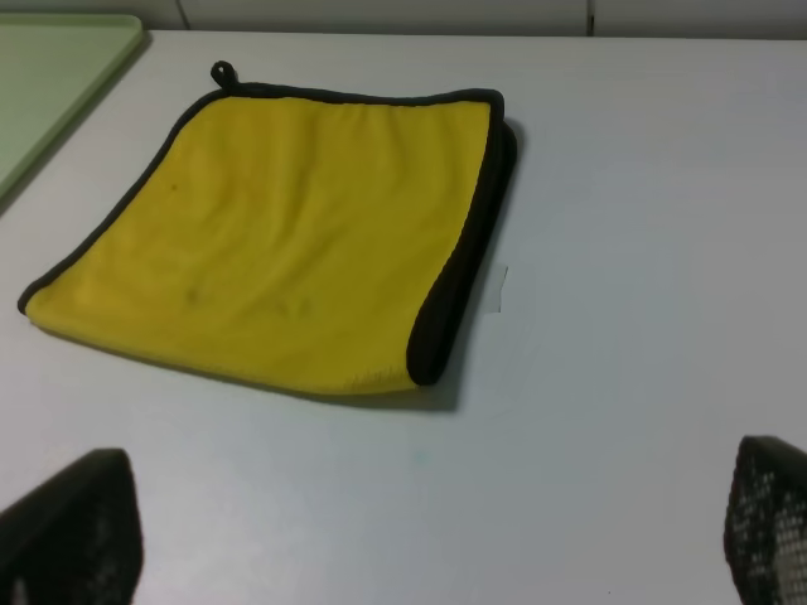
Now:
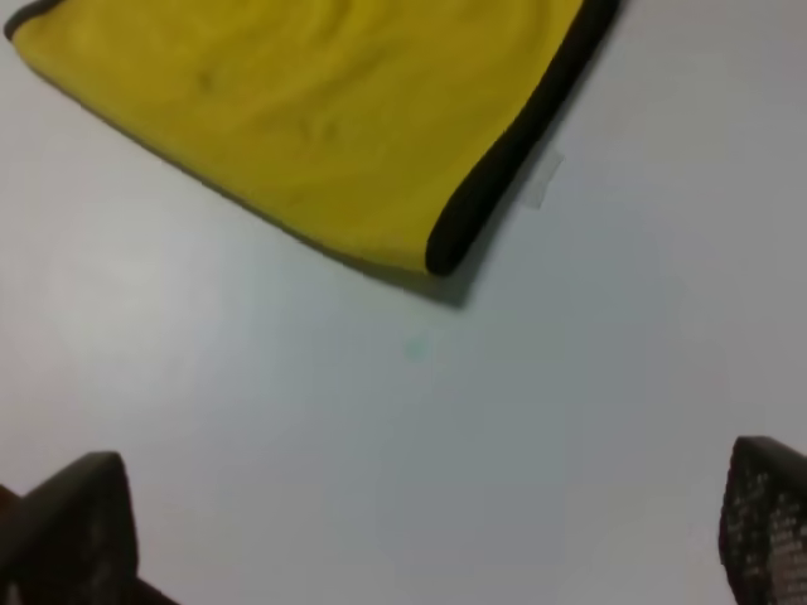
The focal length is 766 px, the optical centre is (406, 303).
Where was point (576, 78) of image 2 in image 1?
[501, 208]
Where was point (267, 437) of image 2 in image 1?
[307, 577]
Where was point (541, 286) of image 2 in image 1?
[522, 373]
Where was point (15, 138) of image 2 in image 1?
[40, 391]
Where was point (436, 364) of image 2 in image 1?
[448, 466]
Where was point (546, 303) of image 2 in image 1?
[531, 385]
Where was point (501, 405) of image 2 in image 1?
[517, 484]
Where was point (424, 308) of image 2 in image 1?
[423, 421]
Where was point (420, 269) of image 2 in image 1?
[408, 386]
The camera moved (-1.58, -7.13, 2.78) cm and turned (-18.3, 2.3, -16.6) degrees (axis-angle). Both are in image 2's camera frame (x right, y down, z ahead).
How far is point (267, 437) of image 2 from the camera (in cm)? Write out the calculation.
In image 1: (307, 577)
Lens distortion: small
With the camera's turn undone = (307, 577) rotated by (18.3, -2.3, 16.6) degrees = (245, 284)
Disparity in y = 284 - 437 = -153 px
Pixels from centre = 284 - 303 = -19 px
Depth = (focal length · move down - pixels from centre · move ahead) / disparity = (766 · (-7.13) - (-19) · 2.78) / (-153) = (-5461.58 - (-52.82)) / (-153) = -5408.76 / (-153) = 35.4 cm
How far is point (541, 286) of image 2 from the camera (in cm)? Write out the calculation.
In image 1: (522, 373)
Lens distortion: small
With the camera's turn undone = (522, 373) rotated by (18.3, -2.3, 16.6) degrees = (503, 155)
Disparity in y = 155 - 286 = -131 px
Pixels from centre = 155 - 303 = -148 px
Depth = (focal length · move down - pixels from centre · move ahead) / disparity = (766 · (-7.13) - (-148) · 2.78) / (-131) = (-5461.58 - (-411.44)) / (-131) = -5050.14 / (-131) = 38.6 cm
